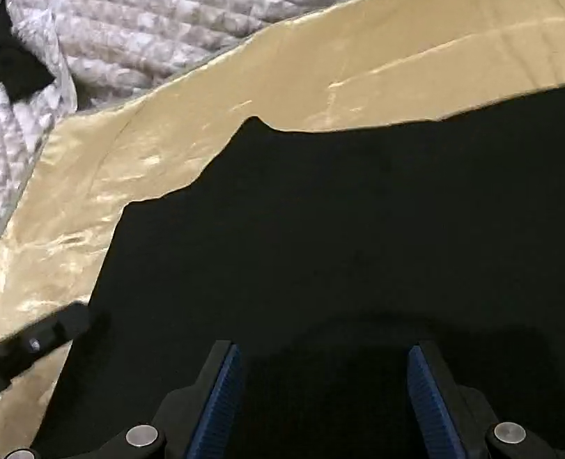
Is distance camera to the spot at x=465, y=210 smaller than 60mm?
nope
Distance between the spot at x=384, y=228 and the spot at x=465, y=210 please
(Unit: millimetres) A rough figure will do. Digits only.
31
whats closer to the camera the spot at x=276, y=86 or the spot at x=552, y=129
spot at x=552, y=129
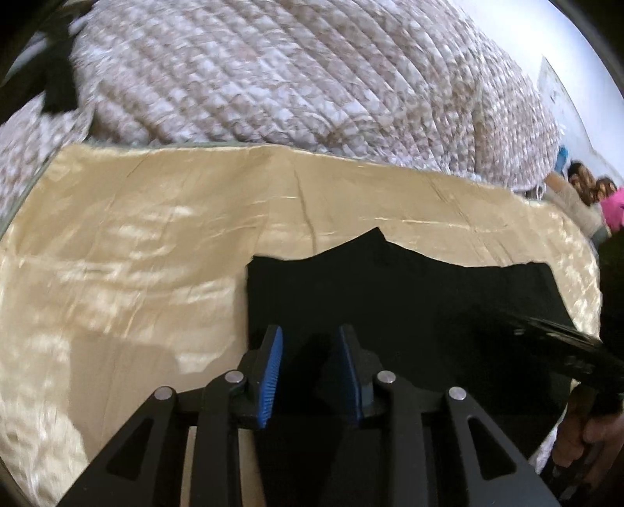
Is distance camera to the spot at x=371, y=311 smaller than 100mm?
nope
Distance between the spot at x=319, y=153 and the spot at x=439, y=162 please
(Unit: millimetres) A rough figure will do. Digits only.
327
whats closer to the camera the spot at x=439, y=162 or the spot at x=313, y=339
spot at x=313, y=339
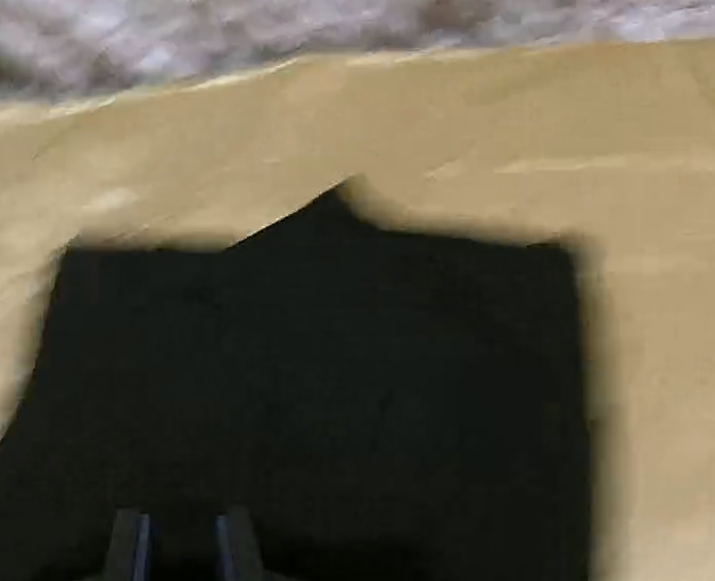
Is distance camera to the spot at x=147, y=303 smaller than 90mm?
nope
Distance between the spot at x=469, y=110 and the spot at x=613, y=534 please
(Unit: millimetres) A rough figure will do. Digits only.
263
whats closer to the camera the spot at x=469, y=110 or the spot at x=637, y=180
spot at x=637, y=180
